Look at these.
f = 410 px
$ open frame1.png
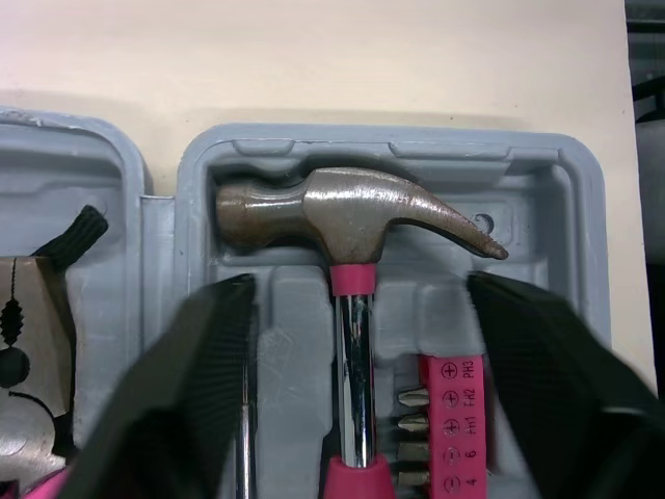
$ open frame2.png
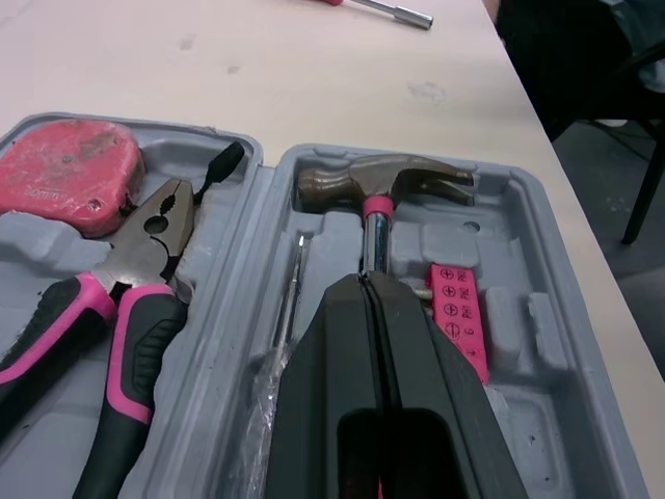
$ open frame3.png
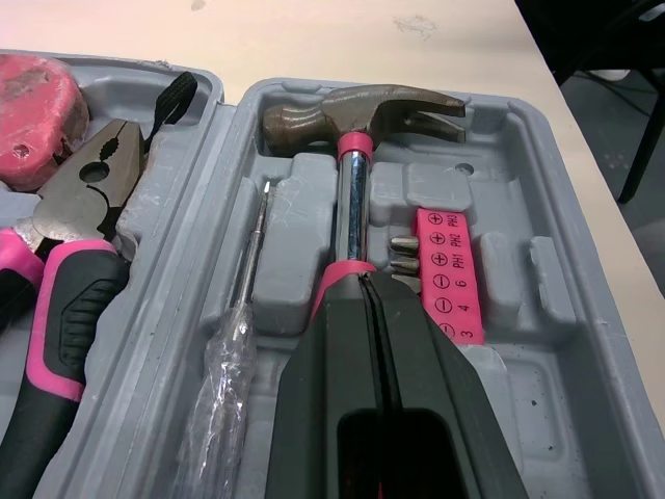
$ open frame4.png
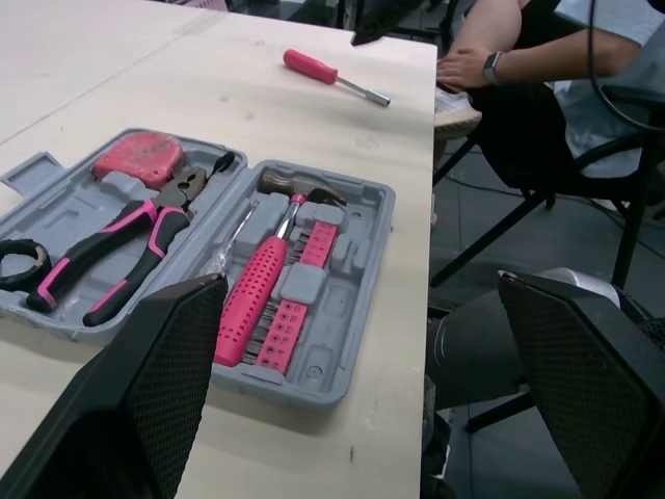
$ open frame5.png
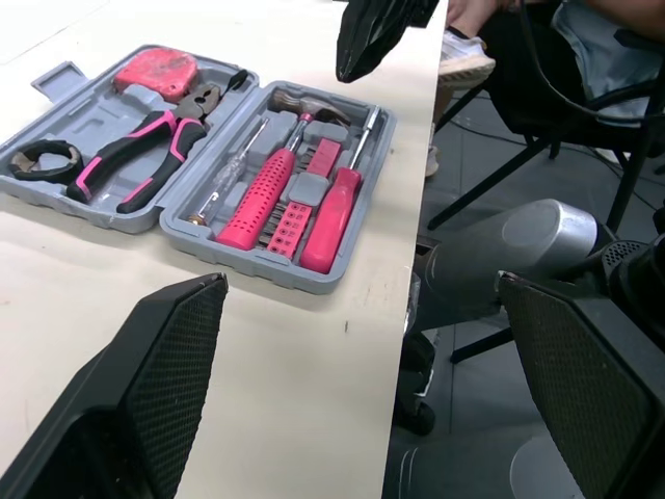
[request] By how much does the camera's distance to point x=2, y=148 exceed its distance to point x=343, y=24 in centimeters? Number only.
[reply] 5.0
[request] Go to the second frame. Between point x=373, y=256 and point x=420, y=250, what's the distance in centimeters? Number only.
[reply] 1.9
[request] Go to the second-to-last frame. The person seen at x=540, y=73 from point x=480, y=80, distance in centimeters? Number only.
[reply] 11.5
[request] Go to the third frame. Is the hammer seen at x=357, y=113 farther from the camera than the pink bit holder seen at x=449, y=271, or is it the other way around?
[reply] hammer
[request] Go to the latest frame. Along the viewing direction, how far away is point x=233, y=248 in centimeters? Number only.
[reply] 23.6
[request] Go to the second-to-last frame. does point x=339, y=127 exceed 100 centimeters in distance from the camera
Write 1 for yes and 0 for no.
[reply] 0
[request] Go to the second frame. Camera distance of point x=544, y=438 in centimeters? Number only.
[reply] 12.3
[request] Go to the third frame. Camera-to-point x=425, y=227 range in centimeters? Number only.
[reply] 12.6
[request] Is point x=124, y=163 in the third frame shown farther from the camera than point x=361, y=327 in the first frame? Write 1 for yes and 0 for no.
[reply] 1
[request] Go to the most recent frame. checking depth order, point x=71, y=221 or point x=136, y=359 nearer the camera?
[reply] point x=136, y=359
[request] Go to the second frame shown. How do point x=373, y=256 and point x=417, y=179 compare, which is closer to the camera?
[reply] point x=373, y=256
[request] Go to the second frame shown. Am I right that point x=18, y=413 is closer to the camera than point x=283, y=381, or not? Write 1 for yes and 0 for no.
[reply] 0
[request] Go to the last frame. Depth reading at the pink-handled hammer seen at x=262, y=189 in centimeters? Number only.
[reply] 26.8
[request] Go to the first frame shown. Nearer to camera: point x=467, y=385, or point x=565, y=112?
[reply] point x=467, y=385
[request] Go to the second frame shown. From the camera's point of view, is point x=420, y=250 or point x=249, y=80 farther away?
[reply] point x=249, y=80
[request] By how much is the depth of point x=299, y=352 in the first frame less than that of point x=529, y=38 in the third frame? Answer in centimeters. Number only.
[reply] 12.0
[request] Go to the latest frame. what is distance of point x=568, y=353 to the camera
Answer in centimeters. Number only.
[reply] 7.3
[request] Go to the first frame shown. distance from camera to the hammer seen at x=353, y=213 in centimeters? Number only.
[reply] 10.4
